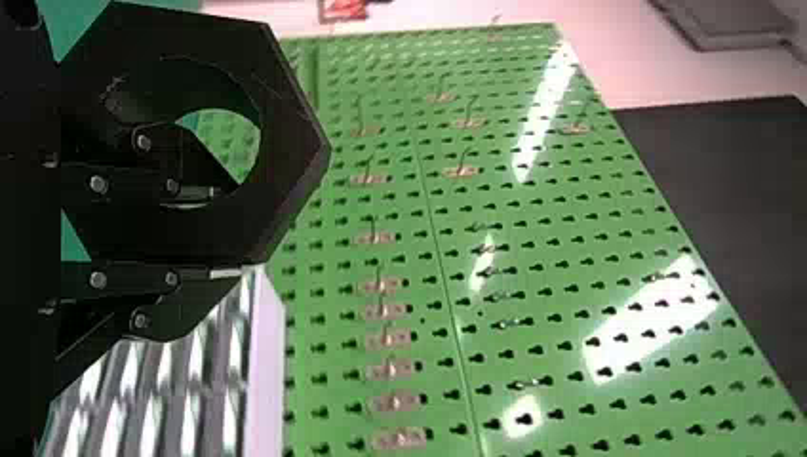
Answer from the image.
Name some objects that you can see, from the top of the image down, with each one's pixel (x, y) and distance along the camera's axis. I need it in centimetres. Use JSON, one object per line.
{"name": "metal pegboard hook", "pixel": [440, 94], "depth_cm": 103.5}
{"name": "metal pegboard hook", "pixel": [467, 122], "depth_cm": 97.4}
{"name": "metal pegboard hook", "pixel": [575, 128], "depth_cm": 97.2}
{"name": "metal pegboard hook", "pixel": [364, 130], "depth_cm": 95.4}
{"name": "metal pegboard hook", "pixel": [461, 170], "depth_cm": 88.8}
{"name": "black mat", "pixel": [733, 174], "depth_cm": 95.0}
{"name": "metal pegboard hook", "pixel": [366, 178], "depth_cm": 87.0}
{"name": "metal pegboard hook", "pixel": [373, 237], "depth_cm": 78.6}
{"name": "green perforated pegboard", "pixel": [484, 261], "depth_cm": 76.0}
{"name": "metal pegboard hook", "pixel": [379, 286], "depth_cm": 72.6}
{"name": "ridged metal panel", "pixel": [185, 397], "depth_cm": 44.3}

